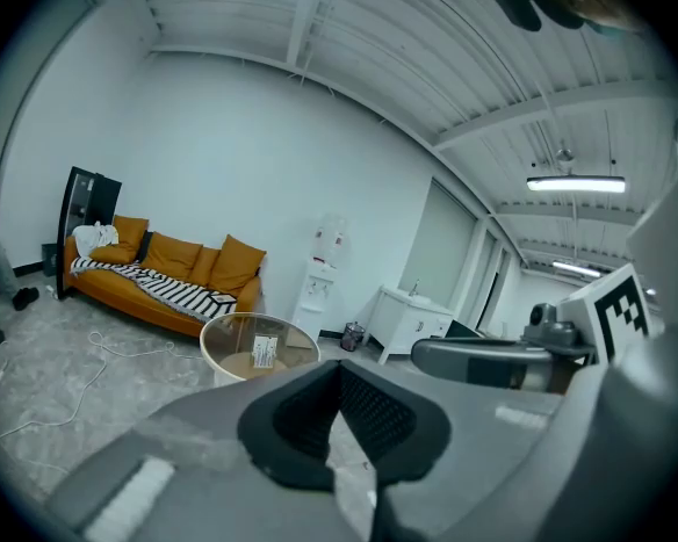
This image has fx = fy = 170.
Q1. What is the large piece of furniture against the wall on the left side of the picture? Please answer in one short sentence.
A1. It is an orange-brown sofa.

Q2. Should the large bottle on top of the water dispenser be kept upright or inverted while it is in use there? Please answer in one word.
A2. Inverted

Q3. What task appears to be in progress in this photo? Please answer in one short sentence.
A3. No specific task is evident, as the gripper is holding no visible object and simply faces the room.

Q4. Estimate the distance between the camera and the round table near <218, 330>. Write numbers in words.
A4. Eighty centimetres.

